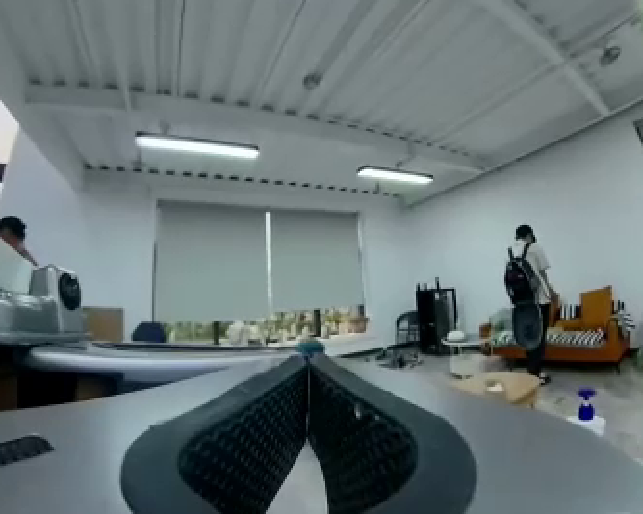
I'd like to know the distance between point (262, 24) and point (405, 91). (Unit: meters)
1.46 m
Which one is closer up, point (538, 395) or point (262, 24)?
point (262, 24)
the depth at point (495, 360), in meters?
3.33 m
